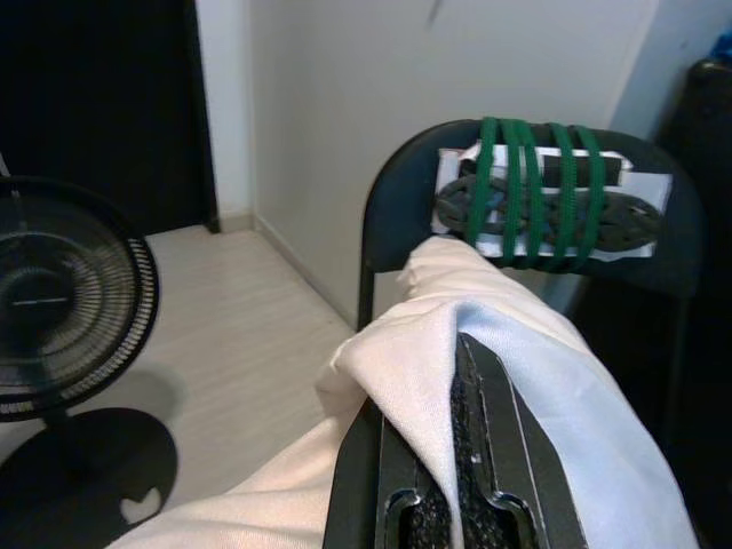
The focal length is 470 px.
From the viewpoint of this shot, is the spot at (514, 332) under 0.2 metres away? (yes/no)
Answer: Yes
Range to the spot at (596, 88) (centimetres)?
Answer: 62 centimetres
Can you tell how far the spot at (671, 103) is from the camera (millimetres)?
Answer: 673 millimetres
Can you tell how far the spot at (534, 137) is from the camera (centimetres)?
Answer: 55 centimetres
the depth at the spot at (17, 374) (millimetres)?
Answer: 662 millimetres
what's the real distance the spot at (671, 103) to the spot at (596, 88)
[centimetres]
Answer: 15 centimetres
